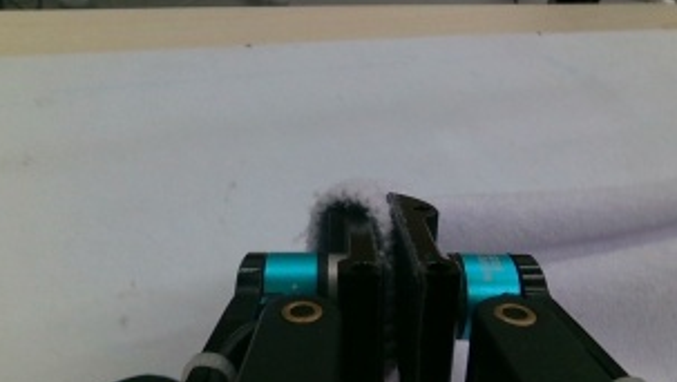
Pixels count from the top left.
Query: Which is closest to the camera between the spot at x=552, y=161 and the spot at x=472, y=242?
Result: the spot at x=472, y=242
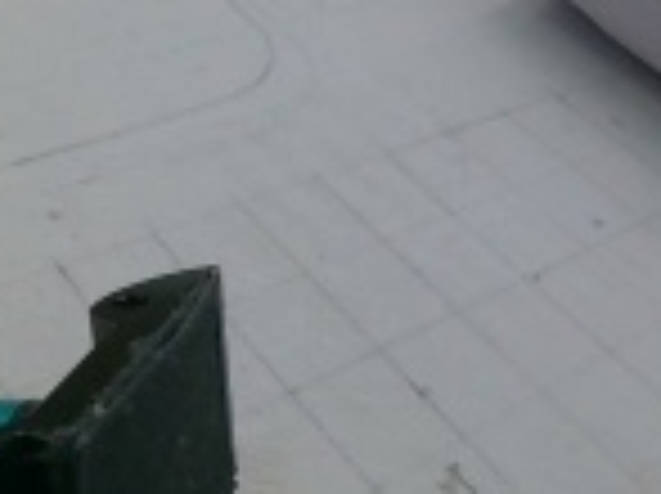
Query: Which is closest to the camera between the spot at x=528, y=163 and the spot at x=433, y=473?
Result: the spot at x=433, y=473
